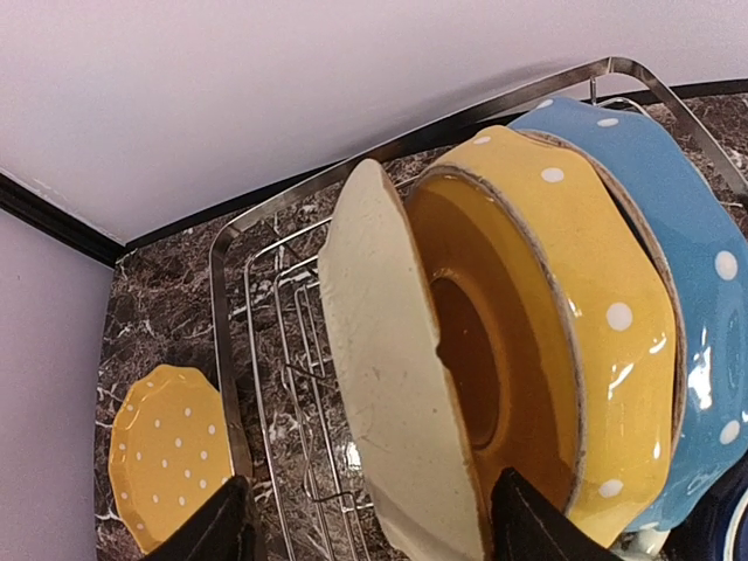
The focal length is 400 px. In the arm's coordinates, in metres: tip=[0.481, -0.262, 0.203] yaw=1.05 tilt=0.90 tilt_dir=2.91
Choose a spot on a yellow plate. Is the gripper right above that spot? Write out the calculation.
Yellow plate: at (620, 306)
Going straight down, the gripper lands at: (463, 466)
Error right in the image: about 0.066 m
Error up in the image: about 0.039 m
Image right, in the arm's axes = (cos(yaw), sin(yaw)) = (cos(1.05), sin(1.05)) = (0.498, 0.867)
Image up, in the arm's axes = (-sin(yaw), cos(yaw)) = (-0.867, 0.498)
Move = error right * image right + error up * image up = 0.066 * (0.498, 0.867) + 0.039 * (-0.867, 0.498) = (-0.001, 0.077) m
Target = tip + move = (0.481, -0.262) + (-0.001, 0.077) = (0.480, -0.185) m
Length of the move = sqrt((-0.001)^2 + 0.077^2) = 0.077 m
Lined up (within 0.02 m)? 0.077 >= 0.02, so no
